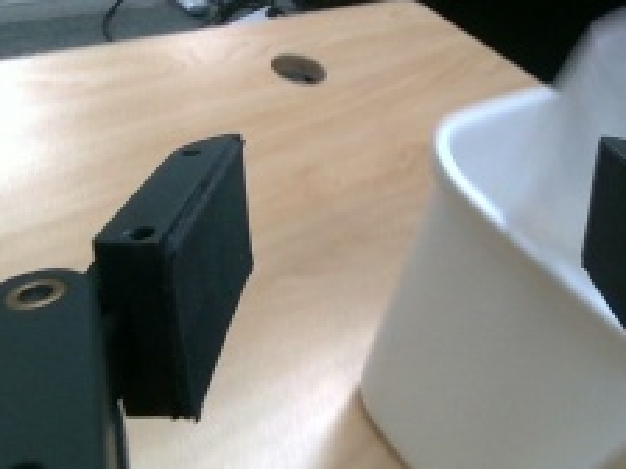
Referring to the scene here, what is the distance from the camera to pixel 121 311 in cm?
7.9

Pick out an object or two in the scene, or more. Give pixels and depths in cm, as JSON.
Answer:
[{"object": "bin", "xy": [521, 367], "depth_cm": 20.2}]

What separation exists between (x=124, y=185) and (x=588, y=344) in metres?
0.29

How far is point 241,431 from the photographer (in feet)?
0.94

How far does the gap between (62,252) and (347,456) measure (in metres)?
0.18

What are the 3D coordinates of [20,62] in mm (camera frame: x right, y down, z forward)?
(-207, -124, 453)

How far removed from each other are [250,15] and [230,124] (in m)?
1.53

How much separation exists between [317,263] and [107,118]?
0.18 m

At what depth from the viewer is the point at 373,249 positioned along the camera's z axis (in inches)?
15.27

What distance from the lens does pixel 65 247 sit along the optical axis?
1.123ft

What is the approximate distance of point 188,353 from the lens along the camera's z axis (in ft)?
0.27

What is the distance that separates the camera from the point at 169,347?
8.0cm

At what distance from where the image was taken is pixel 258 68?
51.9cm

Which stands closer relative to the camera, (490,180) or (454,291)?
(454,291)

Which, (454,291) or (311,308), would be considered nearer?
(454,291)

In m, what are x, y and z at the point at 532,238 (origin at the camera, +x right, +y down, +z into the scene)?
(0.066, 0.001, 0.177)

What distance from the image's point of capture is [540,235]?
0.18 meters

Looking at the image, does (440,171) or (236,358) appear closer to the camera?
(440,171)
